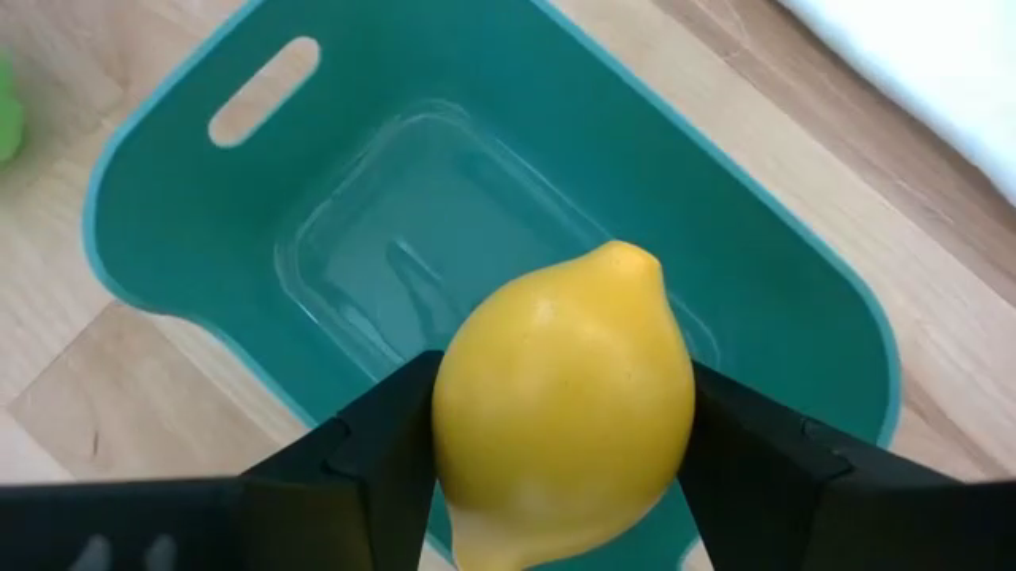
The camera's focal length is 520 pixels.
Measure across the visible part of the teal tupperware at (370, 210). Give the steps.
True span: about 13.9 cm
Edge pixels: (88, 201), (801, 225)
Apparent span = sqrt((801 - 88)^2 + (225 - 201)^2) = 713 px
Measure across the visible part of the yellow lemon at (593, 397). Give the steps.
True span: about 3.9 cm
Edge pixels: (436, 440), (690, 372)
Apparent span = sqrt((690 - 436)^2 + (440 - 372)^2) = 263 px
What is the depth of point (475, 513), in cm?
7.5
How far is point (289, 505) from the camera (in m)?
0.044
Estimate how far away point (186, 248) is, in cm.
12.3
